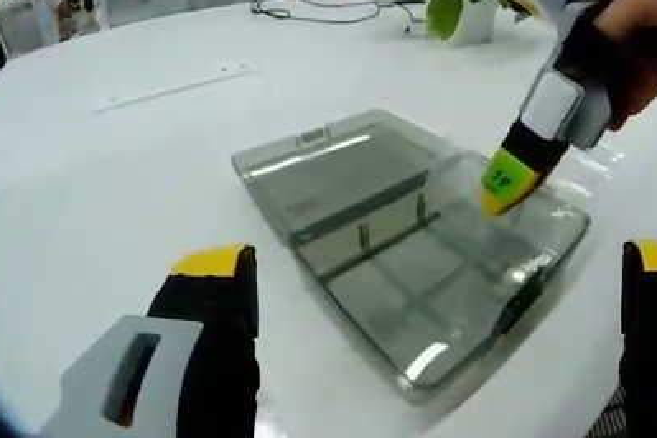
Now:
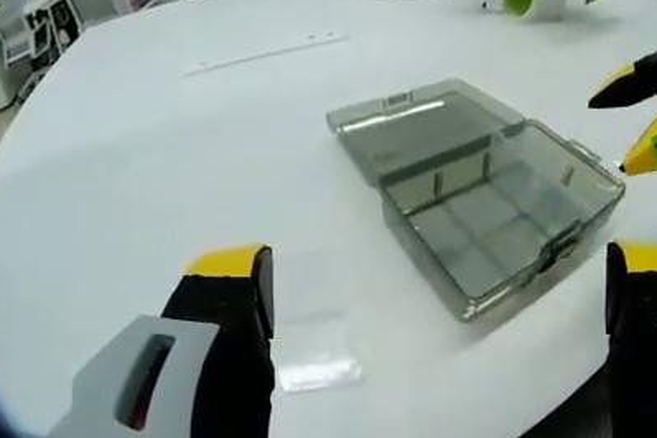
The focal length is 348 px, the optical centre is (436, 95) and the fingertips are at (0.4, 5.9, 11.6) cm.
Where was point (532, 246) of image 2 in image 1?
[487, 300]
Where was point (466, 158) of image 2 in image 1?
[397, 202]
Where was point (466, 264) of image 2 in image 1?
[405, 333]
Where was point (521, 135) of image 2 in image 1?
[457, 169]
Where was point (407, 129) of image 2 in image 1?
[326, 170]
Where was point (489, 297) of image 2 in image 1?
[442, 370]
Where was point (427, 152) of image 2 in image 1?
[351, 197]
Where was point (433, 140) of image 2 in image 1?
[357, 183]
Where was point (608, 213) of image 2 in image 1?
[572, 254]
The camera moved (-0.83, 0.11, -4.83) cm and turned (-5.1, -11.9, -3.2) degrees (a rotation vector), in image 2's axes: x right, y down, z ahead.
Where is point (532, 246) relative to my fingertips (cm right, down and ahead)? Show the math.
In image 1: (487, 300)
Lens distortion: too large to triangulate
Estimated depth ≈ 24.6 cm
Right of the camera ≈ 7.5 cm
Down from the camera ≈ 11.8 cm
Offset = (right, down, depth) - fingertips = (7.5, 11.8, 24.6) - (0.4, 5.9, 11.6) = (7.1, 5.9, 13.0) cm
Is that point where the fingertips would close? no
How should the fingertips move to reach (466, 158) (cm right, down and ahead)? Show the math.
In image 1: (397, 202)
Lens distortion: too large to triangulate
Estimated depth ≈ 29.1 cm
Right of the camera ≈ 2.6 cm
Down from the camera ≈ 5.4 cm
Offset = (right, down, depth) - fingertips = (2.6, 5.4, 29.1) - (0.4, 5.9, 11.6) = (2.2, -0.5, 17.5) cm
Is that point where the fingertips would close? no
